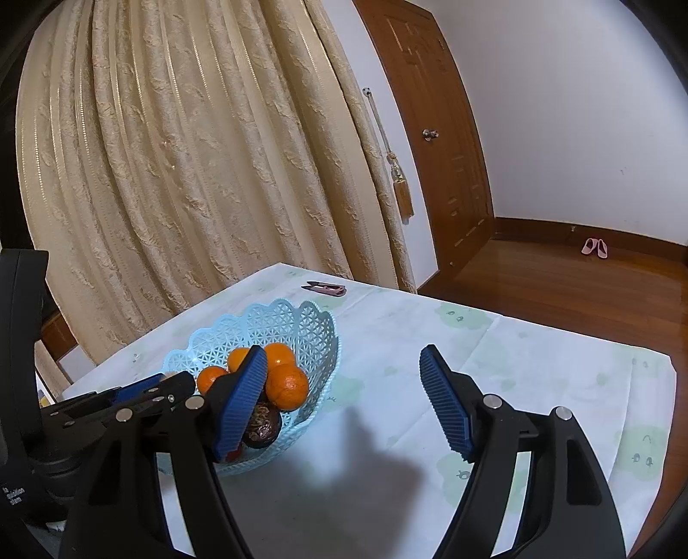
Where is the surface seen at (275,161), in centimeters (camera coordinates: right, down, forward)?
(-20.6, -37.8, 75.3)

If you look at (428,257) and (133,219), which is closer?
(133,219)

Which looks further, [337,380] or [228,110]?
[228,110]

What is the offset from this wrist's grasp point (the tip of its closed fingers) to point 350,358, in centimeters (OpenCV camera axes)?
(0.8, 3.9, 12.3)

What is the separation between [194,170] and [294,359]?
595 mm

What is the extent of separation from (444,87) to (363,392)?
6.765 feet

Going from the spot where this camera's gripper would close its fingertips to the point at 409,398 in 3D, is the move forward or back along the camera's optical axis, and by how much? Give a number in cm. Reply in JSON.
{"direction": "forward", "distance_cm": 5.7}

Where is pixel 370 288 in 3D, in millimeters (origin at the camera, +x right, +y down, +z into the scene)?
(41, 9, 371)

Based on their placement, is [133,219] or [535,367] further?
[133,219]

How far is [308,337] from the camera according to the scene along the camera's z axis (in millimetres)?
259

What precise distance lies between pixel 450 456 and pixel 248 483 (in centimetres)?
14.8

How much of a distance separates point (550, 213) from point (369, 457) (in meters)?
2.357

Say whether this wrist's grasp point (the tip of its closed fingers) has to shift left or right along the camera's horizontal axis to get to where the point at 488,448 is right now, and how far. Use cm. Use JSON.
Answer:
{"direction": "right", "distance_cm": 3.7}

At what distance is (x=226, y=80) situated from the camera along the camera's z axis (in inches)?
22.43

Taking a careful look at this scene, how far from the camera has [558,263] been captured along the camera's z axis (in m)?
1.451

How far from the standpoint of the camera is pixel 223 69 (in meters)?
0.550

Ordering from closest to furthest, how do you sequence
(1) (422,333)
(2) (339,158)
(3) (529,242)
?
(1) (422,333) → (2) (339,158) → (3) (529,242)

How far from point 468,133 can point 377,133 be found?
3.619ft

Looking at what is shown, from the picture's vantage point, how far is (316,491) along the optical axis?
0.136 metres

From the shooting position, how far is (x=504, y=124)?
1.544 meters

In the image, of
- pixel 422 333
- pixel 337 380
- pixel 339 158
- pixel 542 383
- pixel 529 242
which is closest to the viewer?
pixel 542 383

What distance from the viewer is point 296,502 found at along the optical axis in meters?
0.131

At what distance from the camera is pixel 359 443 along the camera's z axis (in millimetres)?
164

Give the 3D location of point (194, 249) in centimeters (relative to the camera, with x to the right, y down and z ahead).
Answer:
(-42.7, -9.4, 68.1)

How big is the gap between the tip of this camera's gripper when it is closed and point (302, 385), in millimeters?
91

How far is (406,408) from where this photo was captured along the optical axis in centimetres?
17.9

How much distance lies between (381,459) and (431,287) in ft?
4.918
